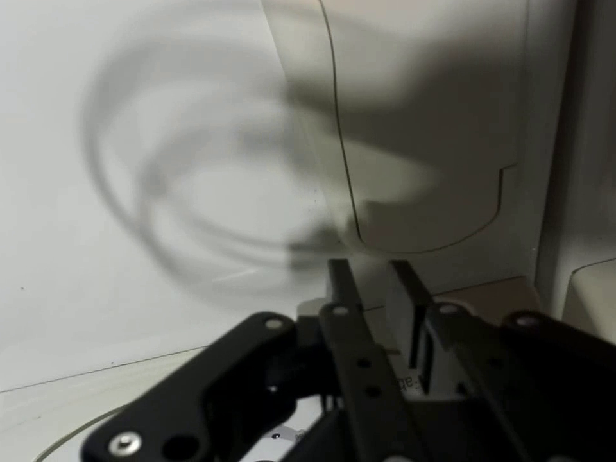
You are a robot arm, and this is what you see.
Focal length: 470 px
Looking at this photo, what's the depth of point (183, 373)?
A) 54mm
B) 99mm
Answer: B
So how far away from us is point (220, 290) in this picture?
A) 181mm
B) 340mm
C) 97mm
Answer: B
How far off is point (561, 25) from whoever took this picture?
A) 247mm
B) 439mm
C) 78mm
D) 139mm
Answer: A
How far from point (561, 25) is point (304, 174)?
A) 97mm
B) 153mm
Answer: B
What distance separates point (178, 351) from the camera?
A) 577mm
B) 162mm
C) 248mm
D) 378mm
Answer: D
